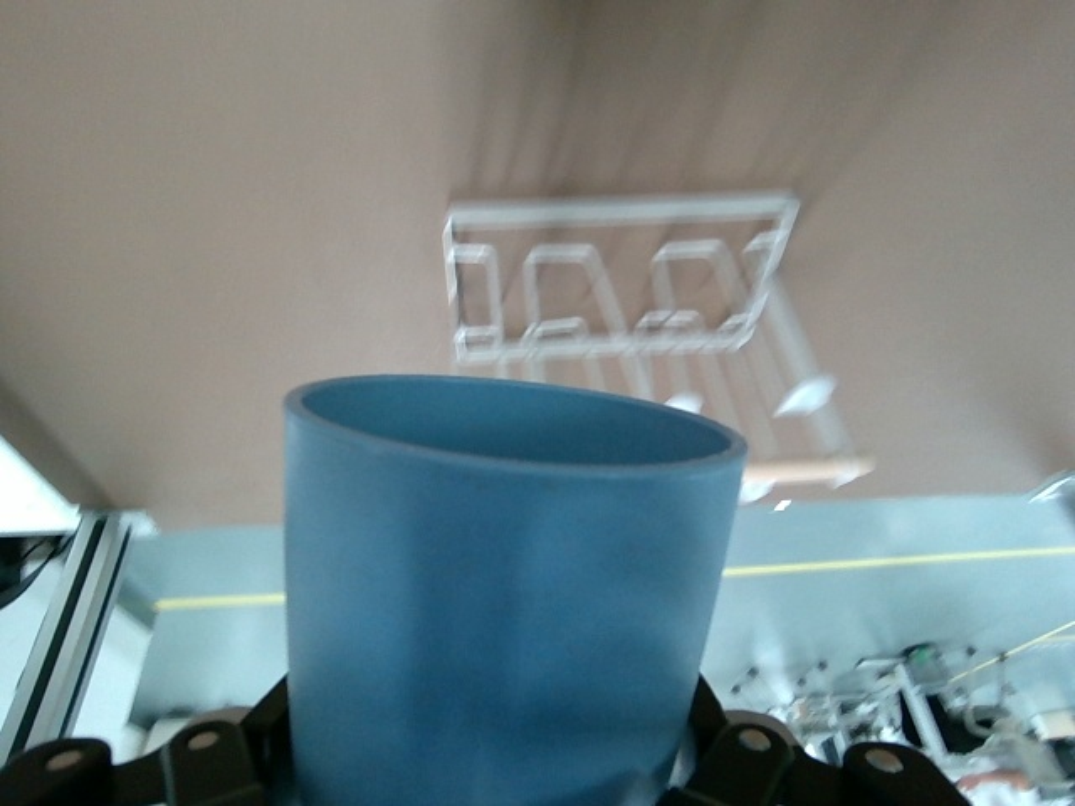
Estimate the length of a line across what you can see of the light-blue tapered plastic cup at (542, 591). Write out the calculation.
Physical size ~ 6.5 cm
Opposite edges: (288, 591), (716, 591)
Apparent size = 716 - 288 = 428 px
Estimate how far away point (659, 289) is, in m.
0.472
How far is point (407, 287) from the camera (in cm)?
44.6
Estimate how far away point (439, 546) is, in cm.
8.0
